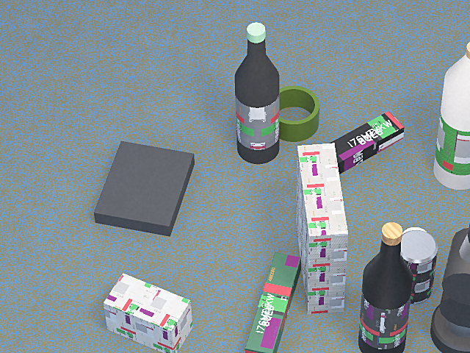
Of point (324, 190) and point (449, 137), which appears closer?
point (324, 190)

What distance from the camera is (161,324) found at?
239.2 cm

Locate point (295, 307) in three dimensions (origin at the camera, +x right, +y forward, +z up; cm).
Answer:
(10.0, 250.0, -21.6)

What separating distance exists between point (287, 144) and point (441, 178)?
283mm

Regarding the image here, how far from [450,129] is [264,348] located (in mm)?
490

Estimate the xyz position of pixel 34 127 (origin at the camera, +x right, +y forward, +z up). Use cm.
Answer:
(-36.3, 276.1, 8.9)

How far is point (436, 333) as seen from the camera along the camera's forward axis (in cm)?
242.3

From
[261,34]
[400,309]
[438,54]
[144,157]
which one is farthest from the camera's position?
[438,54]

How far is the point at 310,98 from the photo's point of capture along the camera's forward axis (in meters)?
2.736

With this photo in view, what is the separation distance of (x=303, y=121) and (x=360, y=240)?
250mm

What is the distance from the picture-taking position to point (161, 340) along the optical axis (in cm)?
242.2

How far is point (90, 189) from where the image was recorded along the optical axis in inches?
105.02

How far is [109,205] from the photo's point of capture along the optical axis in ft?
8.548

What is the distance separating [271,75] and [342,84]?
0.974 ft

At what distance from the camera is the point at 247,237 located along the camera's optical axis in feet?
8.509

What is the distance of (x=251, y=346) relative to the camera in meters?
2.409

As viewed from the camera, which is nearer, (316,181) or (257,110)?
(316,181)

